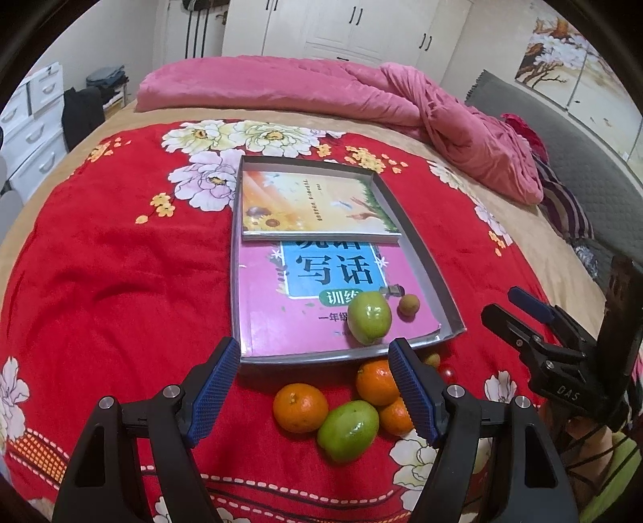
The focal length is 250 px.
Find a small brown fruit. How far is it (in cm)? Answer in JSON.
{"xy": [409, 305], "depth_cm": 24.5}
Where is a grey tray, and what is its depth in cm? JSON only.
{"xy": [423, 258], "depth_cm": 29.5}
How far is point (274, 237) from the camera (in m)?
0.270
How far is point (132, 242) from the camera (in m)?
0.220
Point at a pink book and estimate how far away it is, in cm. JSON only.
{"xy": [277, 310], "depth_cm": 22.6}
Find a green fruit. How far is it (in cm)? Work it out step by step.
Location: (369, 318)
Edge pixels: (359, 293), (378, 341)
Size in the image = √((378 − 359)² + (341 − 293)²) = 52 px
Physical size ≈ 4.6 cm
Depth = focal length × physical size ÷ size in the image = 250 × 4.6 ÷ 52 = 22.1 cm
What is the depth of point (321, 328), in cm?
22.5
